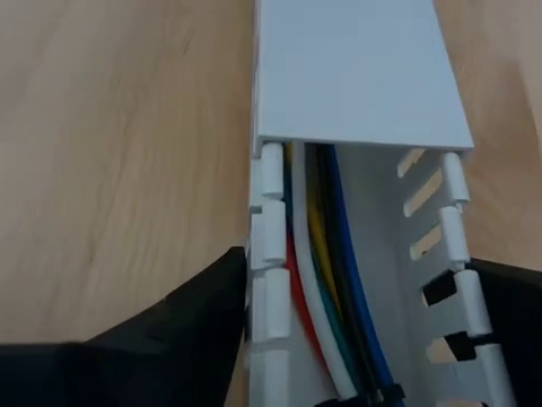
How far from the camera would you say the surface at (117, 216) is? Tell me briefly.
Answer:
Roughly 12.9 cm from the viewpoint.
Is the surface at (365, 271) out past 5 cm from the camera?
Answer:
Yes.
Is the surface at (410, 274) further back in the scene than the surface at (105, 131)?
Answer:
No.
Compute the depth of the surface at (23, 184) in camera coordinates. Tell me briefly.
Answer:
The surface at (23, 184) sits about 13.1 cm away.
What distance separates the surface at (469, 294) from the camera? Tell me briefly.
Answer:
7.8 cm or so.
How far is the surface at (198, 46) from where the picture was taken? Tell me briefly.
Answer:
Around 16.6 cm.
